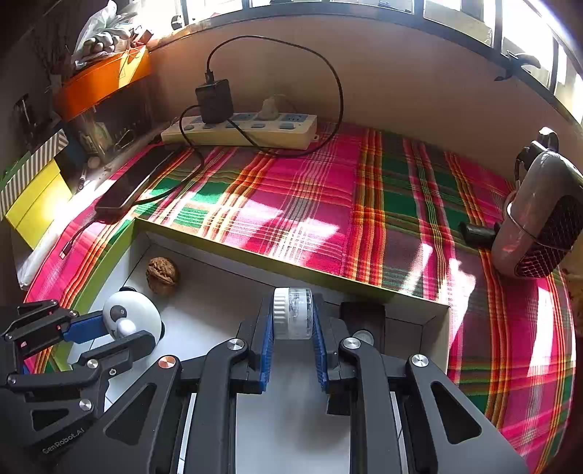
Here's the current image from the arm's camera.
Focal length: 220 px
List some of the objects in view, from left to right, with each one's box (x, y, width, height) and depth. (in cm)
- black smartphone: [95, 144, 92, 80], 21.2 cm
- white power strip: [161, 113, 156, 37], 26.1 cm
- black power adapter: [195, 75, 39, 49], 26.6 cm

